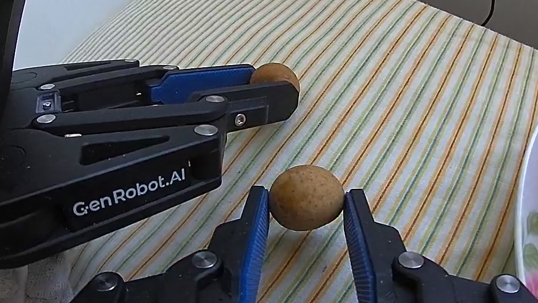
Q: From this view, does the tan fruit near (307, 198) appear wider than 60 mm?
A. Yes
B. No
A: B. No
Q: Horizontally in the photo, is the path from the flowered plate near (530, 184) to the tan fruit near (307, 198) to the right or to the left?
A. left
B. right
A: A. left
